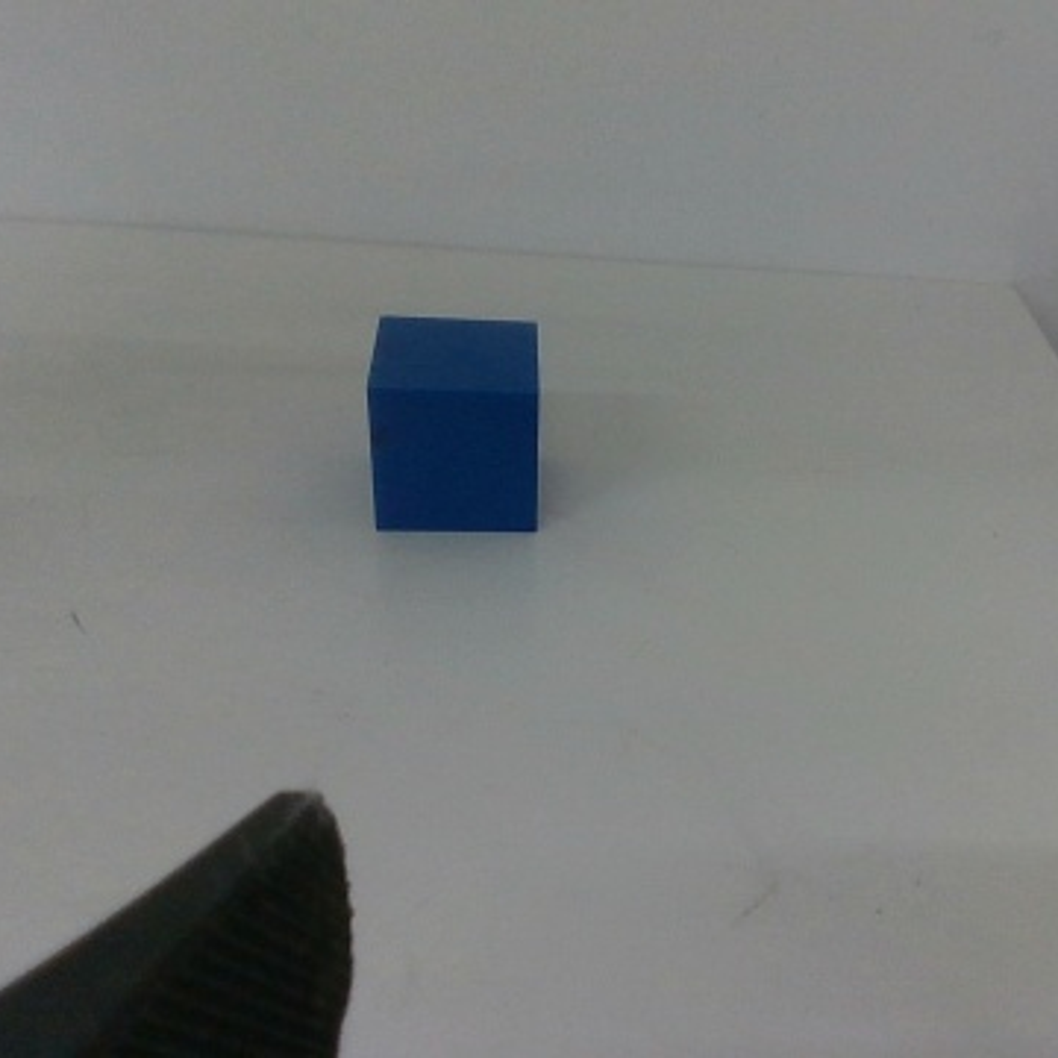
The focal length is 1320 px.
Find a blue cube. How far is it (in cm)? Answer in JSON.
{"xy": [456, 365], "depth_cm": 42.1}
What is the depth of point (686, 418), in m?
0.517
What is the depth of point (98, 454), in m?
0.454
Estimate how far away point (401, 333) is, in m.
0.445
